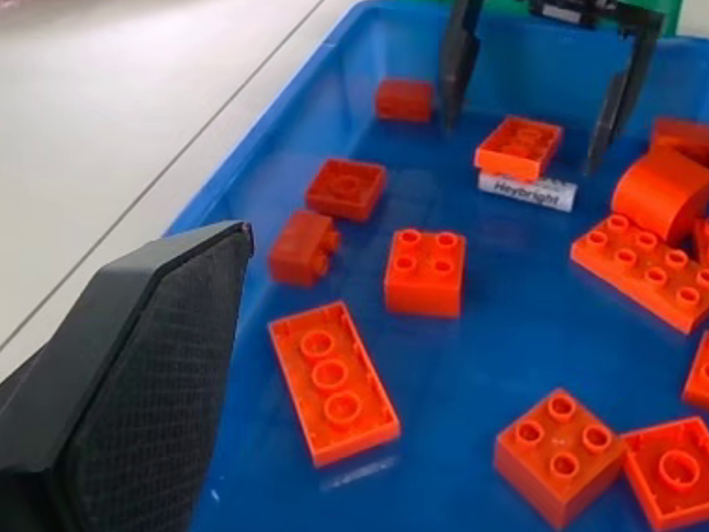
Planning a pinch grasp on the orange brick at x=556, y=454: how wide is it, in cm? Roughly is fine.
Just about 3 cm.
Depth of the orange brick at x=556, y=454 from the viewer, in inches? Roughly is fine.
Maybe 9 in.
